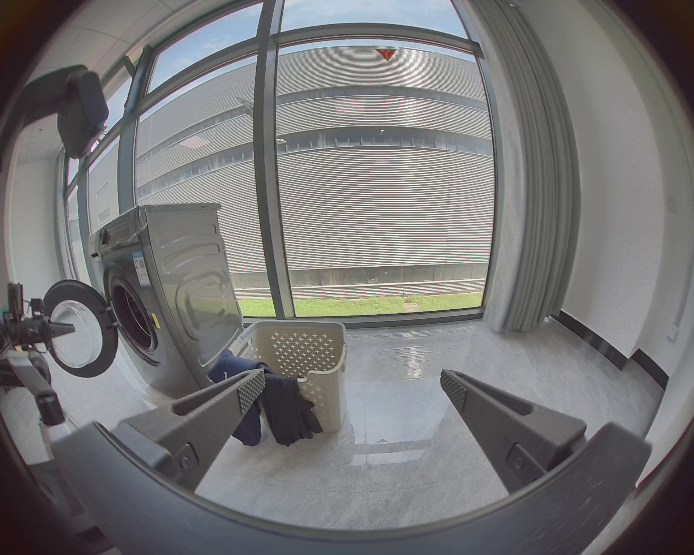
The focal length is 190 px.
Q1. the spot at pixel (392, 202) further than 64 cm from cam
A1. yes

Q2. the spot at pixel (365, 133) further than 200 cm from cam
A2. no

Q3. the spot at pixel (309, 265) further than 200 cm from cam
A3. no

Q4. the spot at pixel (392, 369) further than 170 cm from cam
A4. no

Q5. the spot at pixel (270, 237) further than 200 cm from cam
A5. no

